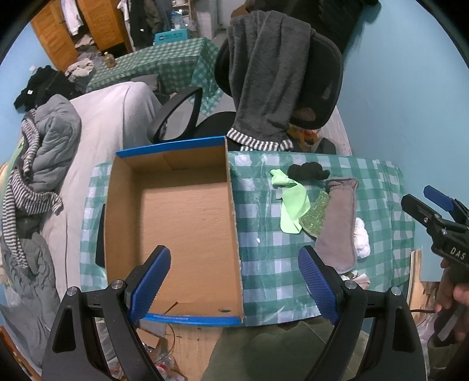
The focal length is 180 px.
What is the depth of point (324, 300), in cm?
7.2
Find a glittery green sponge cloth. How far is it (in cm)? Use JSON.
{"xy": [311, 220], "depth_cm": 35.6}
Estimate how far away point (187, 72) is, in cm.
115.7
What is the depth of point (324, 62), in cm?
38.1
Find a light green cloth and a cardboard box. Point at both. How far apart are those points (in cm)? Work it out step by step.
Light green cloth: pixel (295, 200), depth ≈ 36.4 cm
Cardboard box: pixel (170, 195), depth ≈ 38.1 cm
Difference in the image plane ≈ 27.2 cm
Depth difference = 38.1 − 36.4 = 1.7 cm
Distance = √(difference in the image plane² + depth difference²) = √(27.2² + 1.7²) = 27.3 cm
